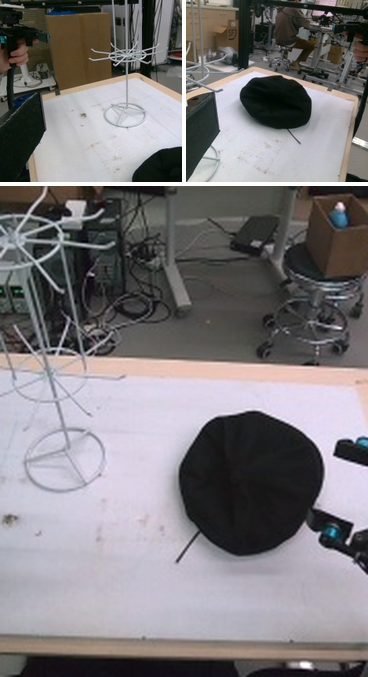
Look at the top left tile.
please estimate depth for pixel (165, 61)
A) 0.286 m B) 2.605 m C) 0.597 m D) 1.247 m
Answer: B
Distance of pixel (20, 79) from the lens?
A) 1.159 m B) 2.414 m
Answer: B
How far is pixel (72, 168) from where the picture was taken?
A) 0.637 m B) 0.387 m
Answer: B
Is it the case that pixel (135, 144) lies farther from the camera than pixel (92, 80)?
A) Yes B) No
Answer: B
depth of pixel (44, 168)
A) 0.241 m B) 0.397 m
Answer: B
